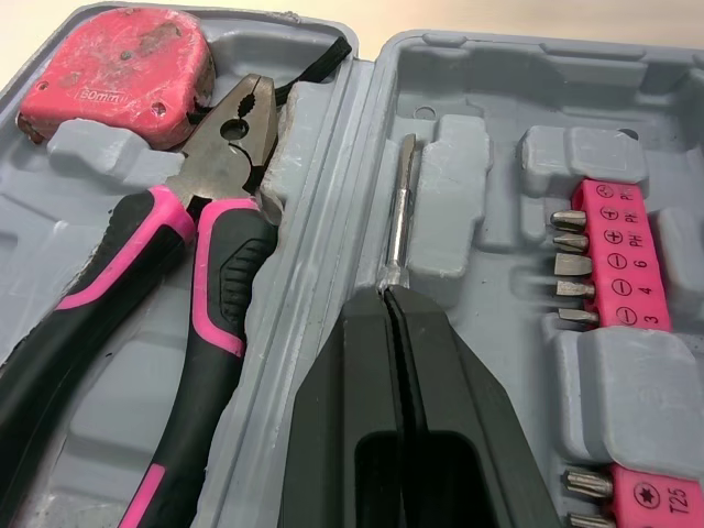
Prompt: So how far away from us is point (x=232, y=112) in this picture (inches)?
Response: 5.7 inches, roughly.

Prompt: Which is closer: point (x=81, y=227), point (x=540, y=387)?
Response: That's point (x=540, y=387).

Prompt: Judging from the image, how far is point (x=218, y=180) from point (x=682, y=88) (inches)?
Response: I get 6.3 inches.

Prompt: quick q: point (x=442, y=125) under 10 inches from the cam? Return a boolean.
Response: true

